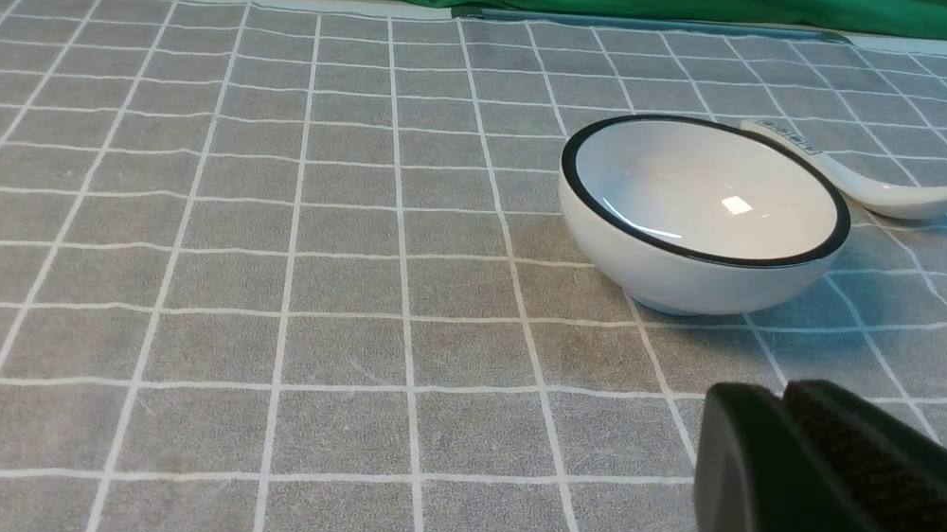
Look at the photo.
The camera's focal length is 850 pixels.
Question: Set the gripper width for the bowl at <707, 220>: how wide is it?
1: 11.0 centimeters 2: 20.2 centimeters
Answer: 1

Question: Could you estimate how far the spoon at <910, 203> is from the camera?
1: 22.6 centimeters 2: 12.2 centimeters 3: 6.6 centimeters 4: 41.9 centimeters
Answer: 4

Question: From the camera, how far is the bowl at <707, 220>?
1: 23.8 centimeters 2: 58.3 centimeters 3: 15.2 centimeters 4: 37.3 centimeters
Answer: 4

